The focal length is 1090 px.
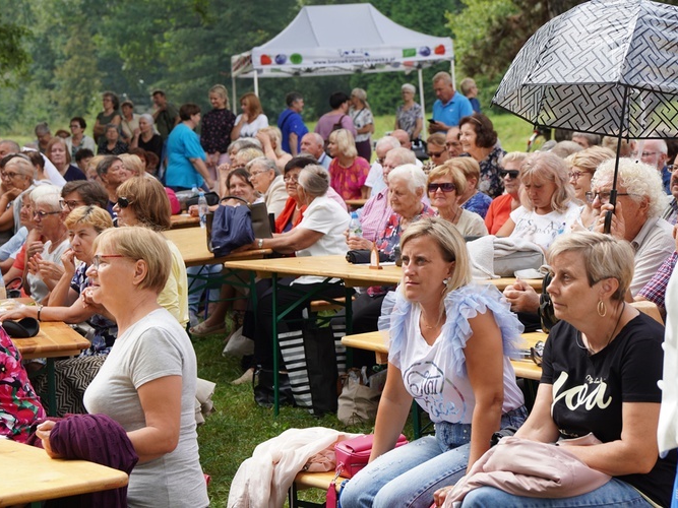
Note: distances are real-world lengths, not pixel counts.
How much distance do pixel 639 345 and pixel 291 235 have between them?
4366 millimetres

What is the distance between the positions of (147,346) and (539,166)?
3.18m

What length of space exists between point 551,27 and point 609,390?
6.71 feet

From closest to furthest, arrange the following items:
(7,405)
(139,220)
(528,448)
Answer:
(528,448)
(7,405)
(139,220)

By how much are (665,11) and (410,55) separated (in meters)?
13.9

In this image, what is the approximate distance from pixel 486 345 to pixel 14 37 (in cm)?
1398

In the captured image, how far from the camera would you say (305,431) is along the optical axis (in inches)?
155

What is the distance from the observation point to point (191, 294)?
839cm

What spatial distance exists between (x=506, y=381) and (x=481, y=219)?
2.85m

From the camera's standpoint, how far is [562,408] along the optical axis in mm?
3188

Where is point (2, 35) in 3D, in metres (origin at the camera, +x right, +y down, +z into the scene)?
(-4.84, -3.15, 15.62)

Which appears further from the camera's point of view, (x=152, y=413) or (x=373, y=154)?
(x=373, y=154)

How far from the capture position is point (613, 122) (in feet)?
16.3

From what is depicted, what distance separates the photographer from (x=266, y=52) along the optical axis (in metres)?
17.4

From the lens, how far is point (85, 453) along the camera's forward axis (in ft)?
9.89

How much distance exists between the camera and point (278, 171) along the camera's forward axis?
9.02m

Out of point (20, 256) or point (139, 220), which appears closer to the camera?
point (139, 220)

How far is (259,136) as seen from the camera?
1158 centimetres

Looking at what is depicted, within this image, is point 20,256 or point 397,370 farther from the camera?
point 20,256

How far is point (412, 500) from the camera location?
3378 millimetres

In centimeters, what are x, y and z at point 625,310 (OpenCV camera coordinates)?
(82, 16, 312)

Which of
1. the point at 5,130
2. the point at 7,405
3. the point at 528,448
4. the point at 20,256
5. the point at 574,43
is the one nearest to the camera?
the point at 528,448

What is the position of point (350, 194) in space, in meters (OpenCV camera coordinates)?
(0.11, -0.58, 10.58)
